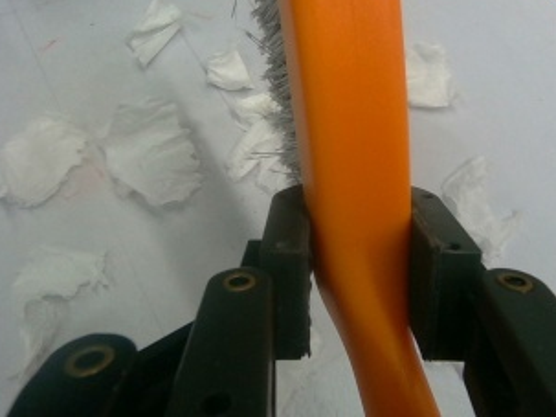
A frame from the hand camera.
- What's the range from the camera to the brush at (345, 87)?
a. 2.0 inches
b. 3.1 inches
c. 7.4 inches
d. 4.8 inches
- b
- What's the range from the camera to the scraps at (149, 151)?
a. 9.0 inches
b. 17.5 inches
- a
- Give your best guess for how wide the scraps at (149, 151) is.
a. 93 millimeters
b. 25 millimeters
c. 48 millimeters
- c
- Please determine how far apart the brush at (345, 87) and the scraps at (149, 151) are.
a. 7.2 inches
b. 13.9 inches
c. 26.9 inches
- a
